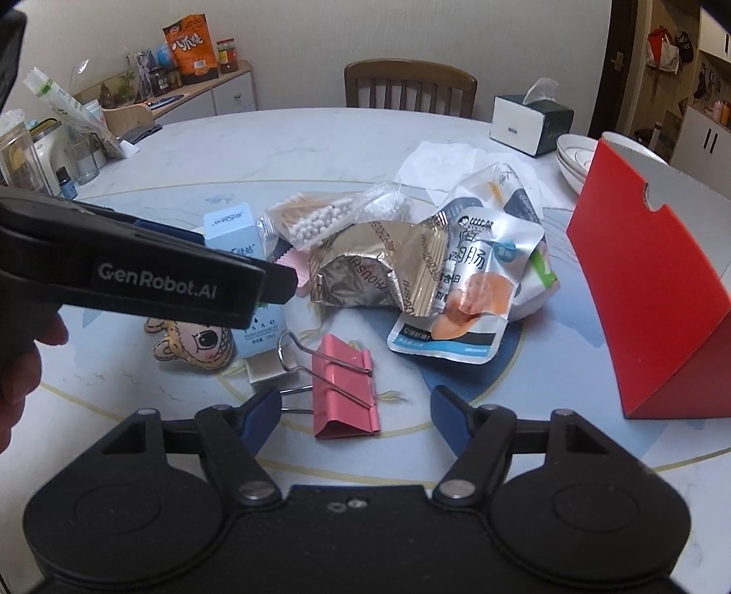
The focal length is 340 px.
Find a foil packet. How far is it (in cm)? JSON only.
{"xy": [377, 262], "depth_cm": 19.3}
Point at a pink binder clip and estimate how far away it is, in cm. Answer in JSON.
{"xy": [343, 392], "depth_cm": 16.4}
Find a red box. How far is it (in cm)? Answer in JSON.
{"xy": [643, 256], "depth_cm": 16.4}
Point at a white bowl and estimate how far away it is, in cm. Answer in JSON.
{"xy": [612, 135], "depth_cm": 29.3}
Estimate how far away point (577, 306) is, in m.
0.227
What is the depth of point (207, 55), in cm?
79.2
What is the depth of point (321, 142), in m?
0.429
